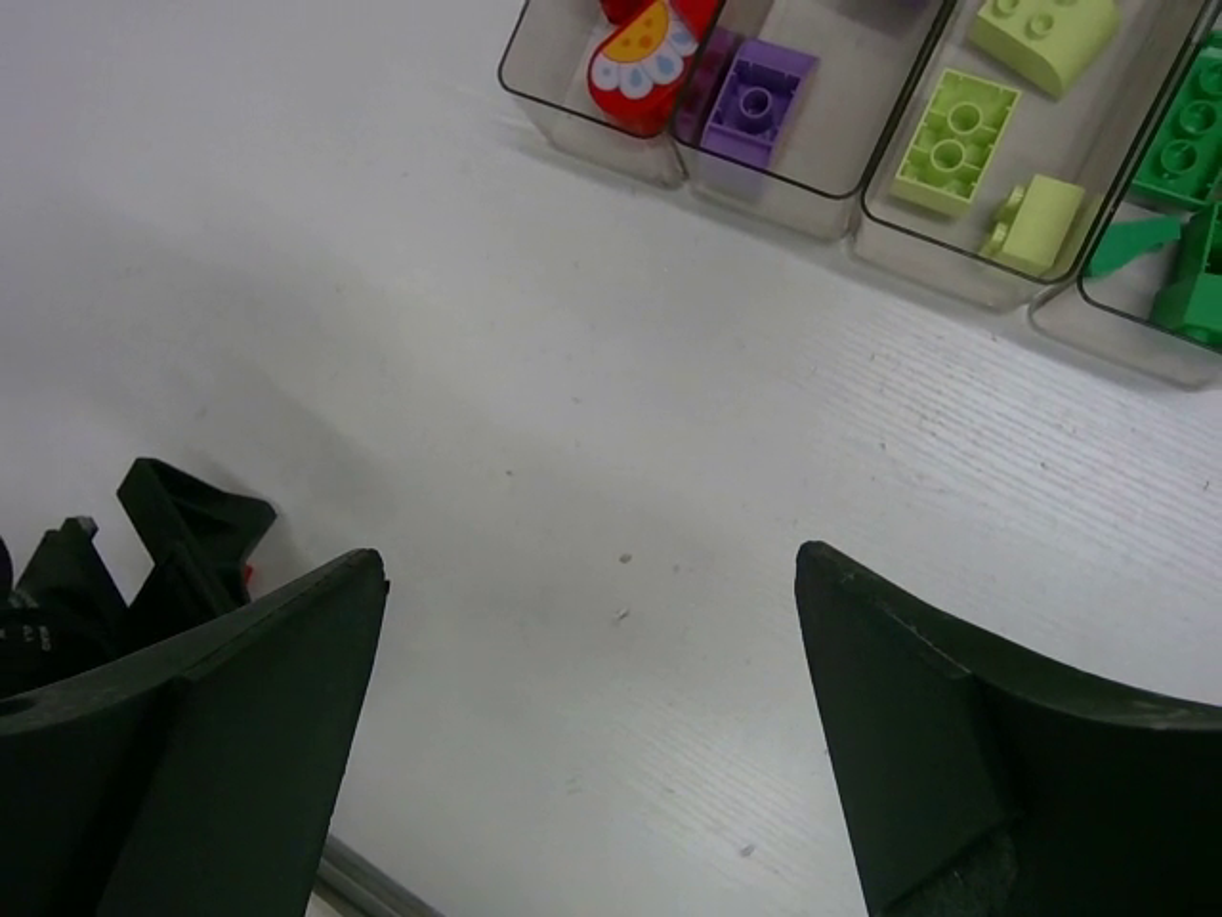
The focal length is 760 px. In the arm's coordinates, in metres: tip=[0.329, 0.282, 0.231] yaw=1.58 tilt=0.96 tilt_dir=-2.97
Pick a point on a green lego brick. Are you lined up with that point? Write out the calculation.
Green lego brick: pixel (961, 128)
Going straight down, the gripper lands at: (709, 535)
Gap right in the image ≈ 0.111 m
Gap up in the image ≈ 0.166 m
Image right, in the arm's axes = (cos(yaw), sin(yaw)) = (cos(1.58), sin(1.58)) = (-0.009, 1.000)
Image up, in the arm's axes = (-sin(yaw), cos(yaw)) = (-1.000, -0.009)
Move = gap right · image right + gap up · image up = 0.111 · (-0.009, 1.000) + 0.166 · (-1.000, -0.009) = (-0.167, 0.110) m
New position = tip + move = (0.329, 0.282) + (-0.167, 0.110) = (0.162, 0.392) m
Distance to move = √((-0.167)² + 0.110²) = 0.200 m
Lined up (within 0.02 m)? 0.200 ≥ 0.02, so no
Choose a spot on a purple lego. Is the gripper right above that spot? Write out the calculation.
Purple lego: pixel (766, 77)
Going straight down, the gripper lands at: (709, 535)
Gap right in the image ≈ 0.032 m
Gap up in the image ≈ 0.195 m
Image right, in the arm's axes = (cos(yaw), sin(yaw)) = (cos(1.58), sin(1.58)) = (-0.009, 1.000)
Image up, in the arm's axes = (-sin(yaw), cos(yaw)) = (-1.000, -0.009)
Move = gap right · image right + gap up · image up = 0.032 · (-0.009, 1.000) + 0.195 · (-1.000, -0.009) = (-0.195, 0.030) m
New position = tip + move = (0.329, 0.282) + (-0.195, 0.030) = (0.134, 0.312) m
Distance to move = √((-0.195)² + 0.030²) = 0.197 m
Lined up (within 0.02 m)? 0.197 ≥ 0.02, so no
